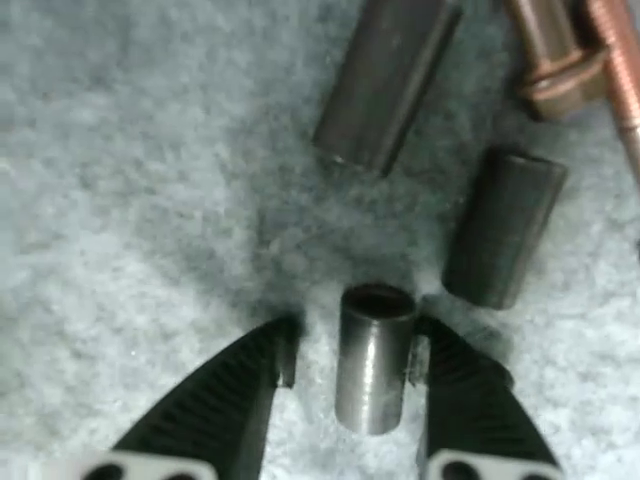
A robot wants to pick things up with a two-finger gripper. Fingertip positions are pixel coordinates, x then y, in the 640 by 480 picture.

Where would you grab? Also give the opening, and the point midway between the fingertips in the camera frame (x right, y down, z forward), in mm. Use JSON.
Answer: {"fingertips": [[420, 210], [566, 239]], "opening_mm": 40, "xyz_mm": [42, -4, 116]}

